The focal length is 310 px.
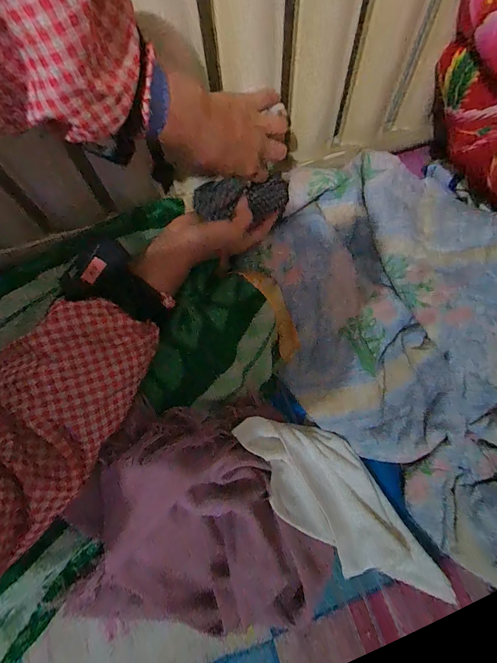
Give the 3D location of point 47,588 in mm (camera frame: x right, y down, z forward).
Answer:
(-209, 267, 327)

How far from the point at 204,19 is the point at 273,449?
43.3 centimetres

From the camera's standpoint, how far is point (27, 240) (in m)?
0.43

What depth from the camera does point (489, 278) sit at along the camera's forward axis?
37.7 cm

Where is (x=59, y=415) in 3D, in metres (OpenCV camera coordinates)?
(-0.160, 0.071, 0.267)

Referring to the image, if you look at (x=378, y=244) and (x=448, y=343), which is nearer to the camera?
(x=448, y=343)

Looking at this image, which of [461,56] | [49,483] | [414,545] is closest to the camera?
[49,483]

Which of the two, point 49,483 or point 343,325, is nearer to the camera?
point 49,483

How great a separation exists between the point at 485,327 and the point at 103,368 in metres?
0.41

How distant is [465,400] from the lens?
335 mm

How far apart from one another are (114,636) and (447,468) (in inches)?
15.51

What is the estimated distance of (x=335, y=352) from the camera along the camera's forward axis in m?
0.39

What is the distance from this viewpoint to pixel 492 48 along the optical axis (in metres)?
0.32

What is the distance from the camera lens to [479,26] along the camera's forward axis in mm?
324

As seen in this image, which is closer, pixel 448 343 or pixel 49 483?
pixel 49 483

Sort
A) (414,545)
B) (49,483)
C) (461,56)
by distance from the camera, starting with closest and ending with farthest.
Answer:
1. (49,483)
2. (414,545)
3. (461,56)

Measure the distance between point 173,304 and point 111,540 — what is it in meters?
0.24

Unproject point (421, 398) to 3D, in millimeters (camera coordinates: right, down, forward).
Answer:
(193, 75, 350)

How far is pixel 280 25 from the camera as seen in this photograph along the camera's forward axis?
324mm

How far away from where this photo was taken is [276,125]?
355 millimetres

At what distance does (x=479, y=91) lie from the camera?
35.9cm

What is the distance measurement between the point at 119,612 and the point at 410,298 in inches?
18.70

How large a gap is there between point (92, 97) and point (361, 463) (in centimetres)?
40.9
